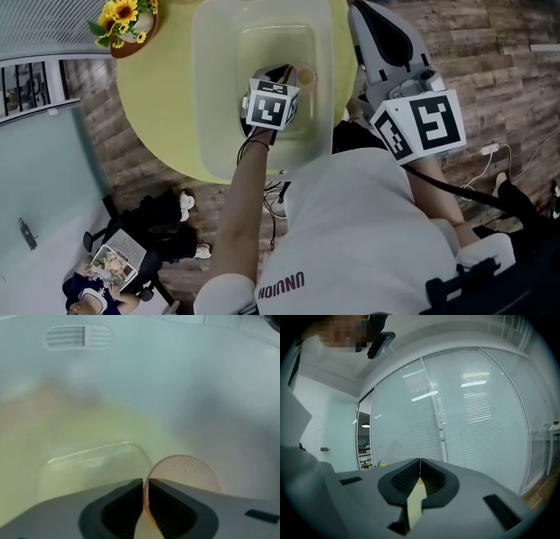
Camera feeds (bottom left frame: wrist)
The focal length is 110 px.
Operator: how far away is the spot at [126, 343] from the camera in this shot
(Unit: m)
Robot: 0.49
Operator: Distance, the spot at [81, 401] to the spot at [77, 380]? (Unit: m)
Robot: 0.10
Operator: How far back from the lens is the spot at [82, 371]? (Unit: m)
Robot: 0.43
